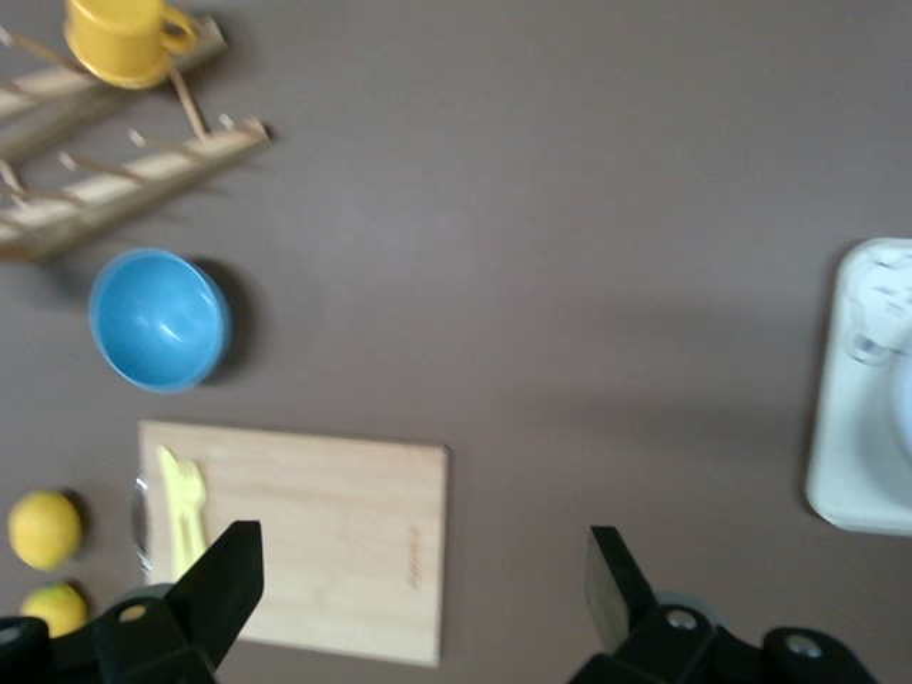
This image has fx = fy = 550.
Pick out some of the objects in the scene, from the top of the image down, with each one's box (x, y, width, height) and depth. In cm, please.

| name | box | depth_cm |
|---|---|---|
| yellow mug | [64, 0, 131, 88] | 45.7 |
| wooden rack | [0, 17, 269, 245] | 53.7 |
| white tray | [807, 239, 105, 297] | 51.1 |
| blue bowl | [88, 249, 143, 144] | 55.9 |
| wooden cutting board | [140, 422, 307, 243] | 56.9 |
| yellow fork | [178, 460, 29, 107] | 57.9 |
| yellow lemon | [9, 490, 74, 81] | 57.9 |

